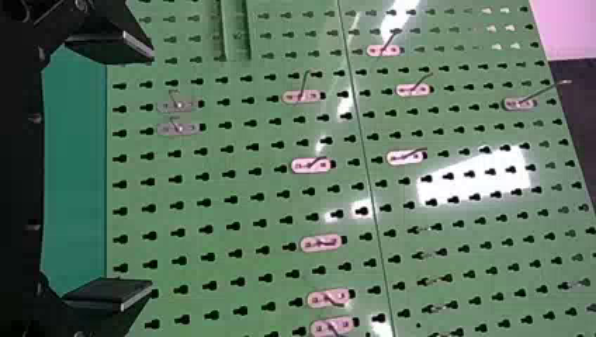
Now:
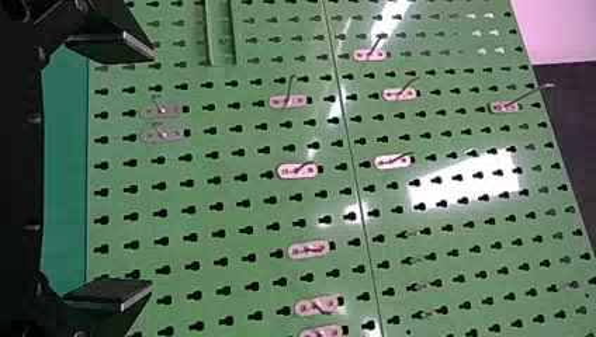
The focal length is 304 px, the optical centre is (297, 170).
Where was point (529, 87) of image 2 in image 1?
[544, 84]
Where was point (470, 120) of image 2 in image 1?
[483, 116]
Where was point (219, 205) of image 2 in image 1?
[234, 198]
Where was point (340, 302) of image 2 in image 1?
[352, 295]
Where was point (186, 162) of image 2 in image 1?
[201, 155]
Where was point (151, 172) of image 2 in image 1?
[167, 165]
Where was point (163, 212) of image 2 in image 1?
[180, 204]
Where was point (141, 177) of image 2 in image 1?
[158, 170]
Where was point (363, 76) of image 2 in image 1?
[376, 72]
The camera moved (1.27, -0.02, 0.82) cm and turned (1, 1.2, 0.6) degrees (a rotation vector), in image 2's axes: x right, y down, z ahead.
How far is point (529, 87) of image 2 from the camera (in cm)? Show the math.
Match in image 1: (544, 84)
Lens distortion: small
Corrected for the turn = (544, 84) rotated by (-1, -1.2, -0.6) degrees = (532, 89)
Parallax in x = 532 − 529 = 3 px, too small to triangulate
Depth by eye ≈ 75.1 cm
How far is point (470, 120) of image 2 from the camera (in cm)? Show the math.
Match in image 1: (483, 116)
Lens distortion: small
Corrected for the turn = (483, 116) rotated by (-1, -1.2, -0.6) degrees = (473, 120)
Parallax in x = 473 − 470 = 3 px, too small to triangulate
Depth by eye ≈ 67.5 cm
